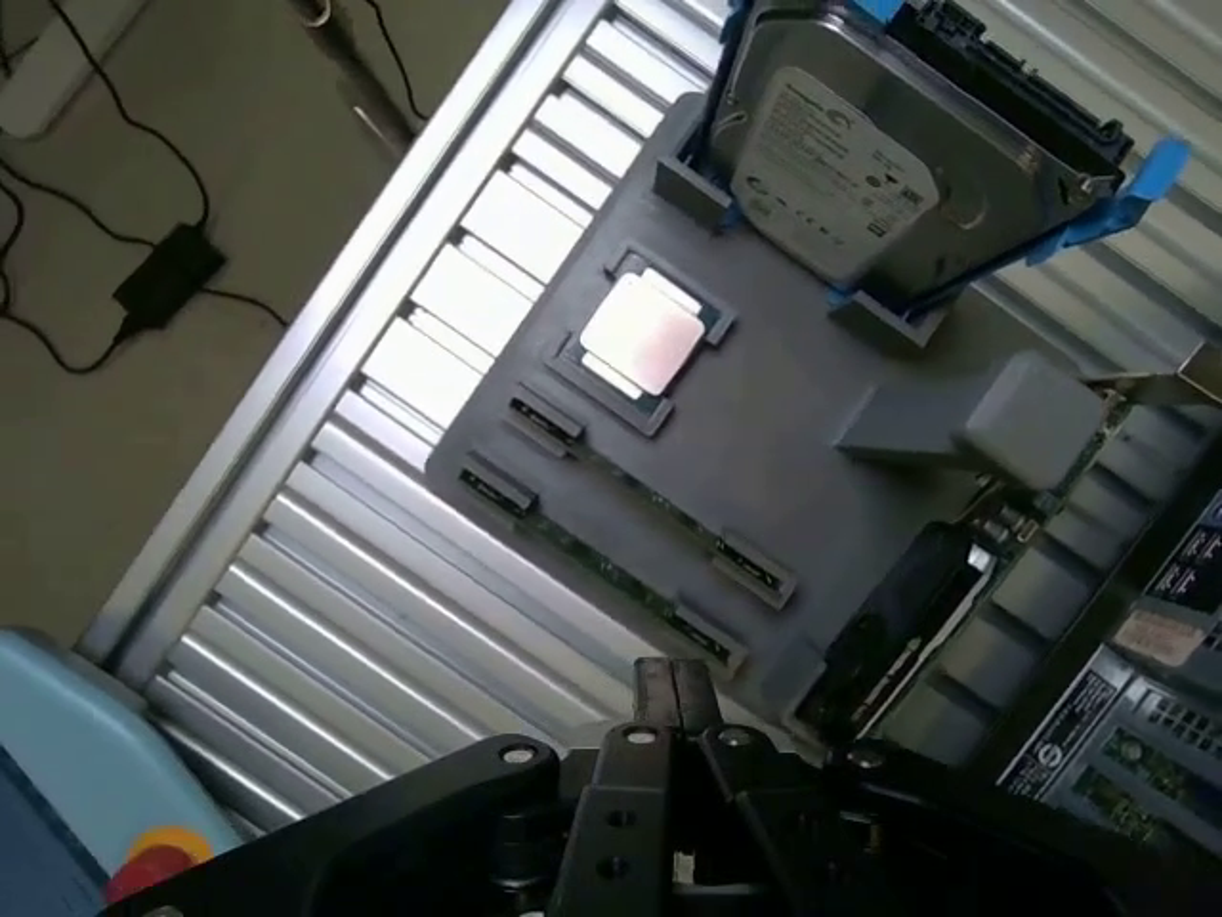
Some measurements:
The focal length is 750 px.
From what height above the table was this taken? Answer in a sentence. The camera is at 338 mm.
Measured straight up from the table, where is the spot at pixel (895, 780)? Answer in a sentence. It's 241 mm up.
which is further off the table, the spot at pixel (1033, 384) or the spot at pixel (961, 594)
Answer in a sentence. The spot at pixel (1033, 384) is higher.
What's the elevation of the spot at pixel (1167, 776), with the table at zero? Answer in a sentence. It's 65 mm up.
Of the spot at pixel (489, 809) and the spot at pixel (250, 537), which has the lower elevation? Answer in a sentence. It's the spot at pixel (250, 537).
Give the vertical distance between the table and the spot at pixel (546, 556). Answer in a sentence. It's 0 mm up.
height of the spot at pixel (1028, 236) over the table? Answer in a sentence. It's 127 mm up.
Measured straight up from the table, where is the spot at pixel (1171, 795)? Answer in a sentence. It's 70 mm up.
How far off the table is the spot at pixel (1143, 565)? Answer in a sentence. Its height is 20 mm.
